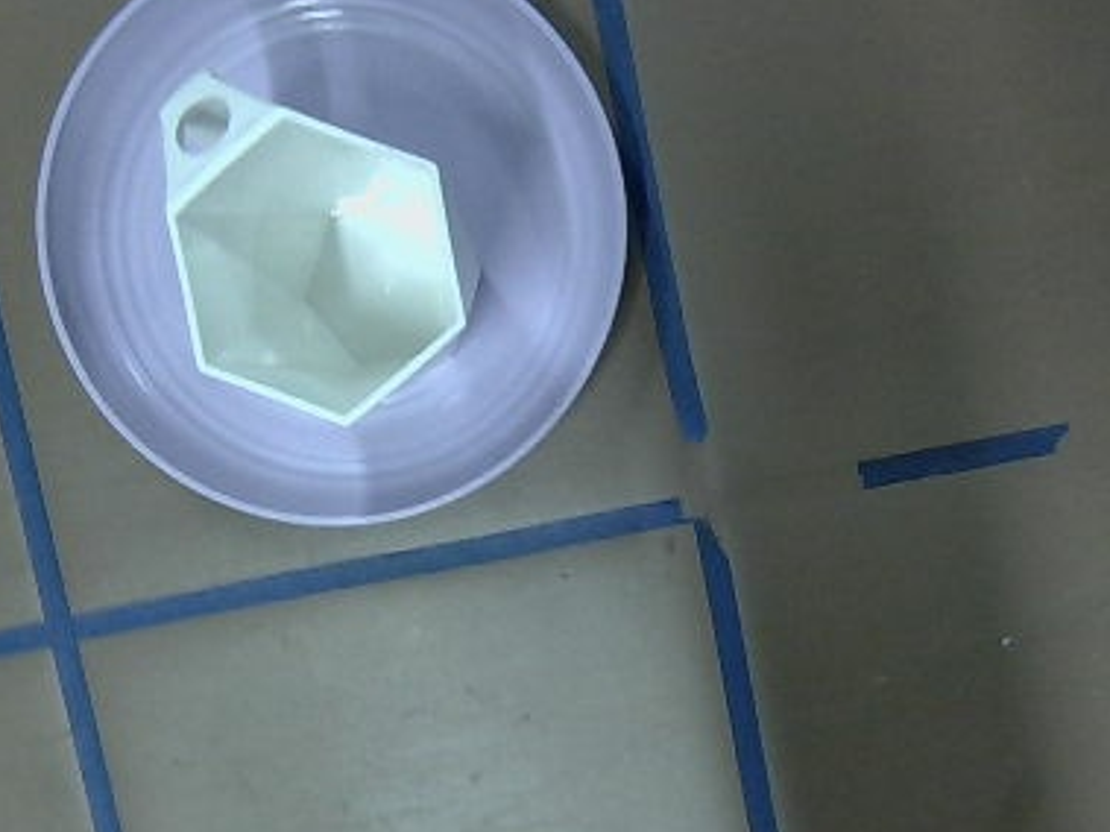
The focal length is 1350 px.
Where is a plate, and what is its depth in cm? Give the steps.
Location: (376, 33)
Edge pixels: (39, 224), (625, 224)
Apparent span = 625 - 39 = 586 px
Physical span ≈ 19.8 cm
Depth = focal length · physical span / apparent span = 1350 · 19.8 / 586 = 45.6 cm
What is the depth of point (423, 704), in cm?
49.4
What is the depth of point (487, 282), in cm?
47.2
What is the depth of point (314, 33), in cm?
46.0
